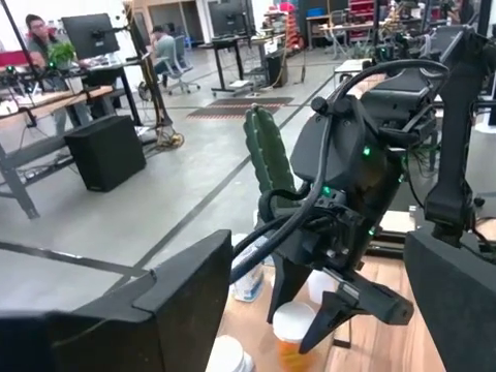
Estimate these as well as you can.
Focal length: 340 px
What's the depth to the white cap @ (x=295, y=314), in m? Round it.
~0.35 m.
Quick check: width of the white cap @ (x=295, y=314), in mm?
~40 mm.
